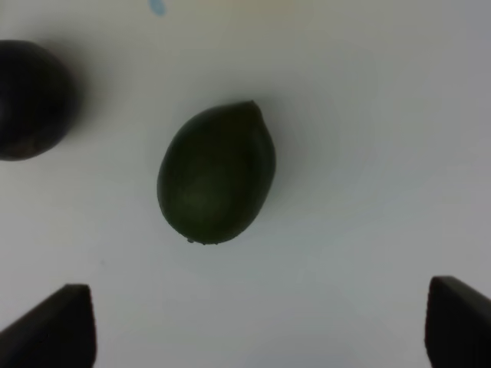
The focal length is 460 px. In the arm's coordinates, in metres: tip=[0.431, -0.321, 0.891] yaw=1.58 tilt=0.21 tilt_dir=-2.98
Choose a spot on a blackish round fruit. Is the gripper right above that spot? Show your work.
Blackish round fruit: pixel (38, 91)
Where the gripper would land: (262, 204)
Offset right in the image ≈ -0.108 m
Offset up in the image ≈ 0.058 m
Image right, in the arm's axes = (cos(yaw), sin(yaw)) = (cos(1.58), sin(1.58)) = (-0.009, 1.000)
Image up, in the arm's axes = (-sin(yaw), cos(yaw)) = (-1.000, -0.009)
Move = offset right × image right + offset up × image up = -0.108 × (-0.009, 1.000) + 0.058 × (-1.000, -0.009) = (-0.057, -0.109) m
Goal = tip + move = (0.431, -0.321) + (-0.057, -0.109) = (0.374, -0.430) m
Distance to move = √((-0.057)² + (-0.109)²) = 0.123 m
Lined up (within 0.02 m)? 0.123 ≥ 0.02, so no
